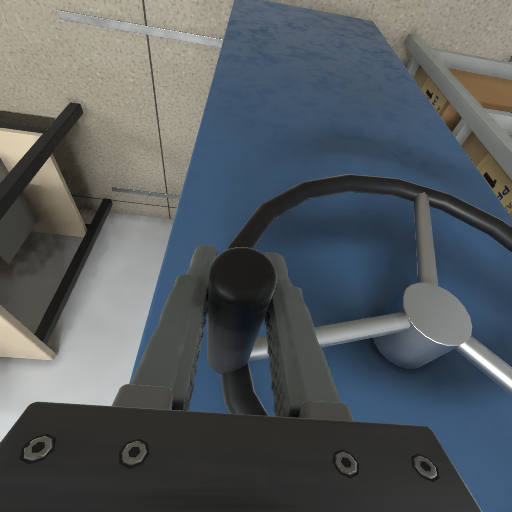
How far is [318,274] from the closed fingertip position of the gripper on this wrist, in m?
0.134

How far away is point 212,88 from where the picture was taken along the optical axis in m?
0.481

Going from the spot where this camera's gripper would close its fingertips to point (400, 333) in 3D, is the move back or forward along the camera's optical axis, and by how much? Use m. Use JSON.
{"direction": "forward", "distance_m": 0.046}

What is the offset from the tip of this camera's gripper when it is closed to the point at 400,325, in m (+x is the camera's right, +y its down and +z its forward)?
(0.108, 0.044, 0.034)

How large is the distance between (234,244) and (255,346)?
78 mm

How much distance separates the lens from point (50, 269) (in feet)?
4.425

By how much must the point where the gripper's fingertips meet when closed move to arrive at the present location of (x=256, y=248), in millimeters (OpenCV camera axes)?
(10, -11, 122)

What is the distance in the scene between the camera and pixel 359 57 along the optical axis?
26.59 inches

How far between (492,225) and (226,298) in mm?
303

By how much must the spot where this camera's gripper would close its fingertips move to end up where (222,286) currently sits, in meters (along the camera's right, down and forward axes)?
(-0.002, 0.007, -0.064)

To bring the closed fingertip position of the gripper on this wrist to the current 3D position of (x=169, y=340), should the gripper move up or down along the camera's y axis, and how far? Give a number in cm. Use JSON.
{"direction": "down", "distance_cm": 2.2}

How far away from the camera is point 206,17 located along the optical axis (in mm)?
924

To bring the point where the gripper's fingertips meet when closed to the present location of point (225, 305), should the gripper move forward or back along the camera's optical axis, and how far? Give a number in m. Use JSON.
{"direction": "back", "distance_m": 0.061}

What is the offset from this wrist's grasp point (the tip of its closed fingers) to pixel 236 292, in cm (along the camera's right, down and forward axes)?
(0.3, 0.9, -6.5)

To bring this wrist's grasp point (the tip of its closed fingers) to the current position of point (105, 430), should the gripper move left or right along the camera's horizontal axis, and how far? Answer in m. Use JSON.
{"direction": "left", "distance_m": 0.017}

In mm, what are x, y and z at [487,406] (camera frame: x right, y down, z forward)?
(178, 116, 228)

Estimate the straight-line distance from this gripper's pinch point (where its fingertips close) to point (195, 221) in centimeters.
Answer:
14.8

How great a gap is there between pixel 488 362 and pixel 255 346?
0.155m

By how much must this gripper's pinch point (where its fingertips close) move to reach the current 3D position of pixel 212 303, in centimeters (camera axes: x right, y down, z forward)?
(-0.7, 1.5, -5.4)

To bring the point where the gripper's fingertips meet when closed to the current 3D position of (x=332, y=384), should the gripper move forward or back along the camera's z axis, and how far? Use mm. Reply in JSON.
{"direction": "back", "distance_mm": 85}
